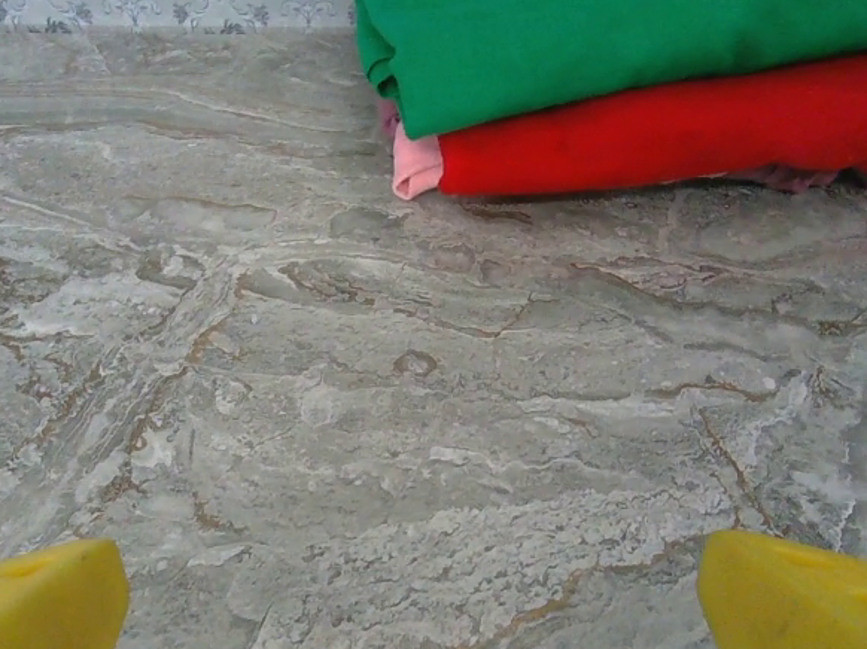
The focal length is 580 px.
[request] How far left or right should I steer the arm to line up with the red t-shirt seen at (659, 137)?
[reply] 100mm right.
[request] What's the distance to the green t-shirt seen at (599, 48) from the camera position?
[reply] 221mm.
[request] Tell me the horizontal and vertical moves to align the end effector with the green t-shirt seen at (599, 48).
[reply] 73mm right; 80mm up.
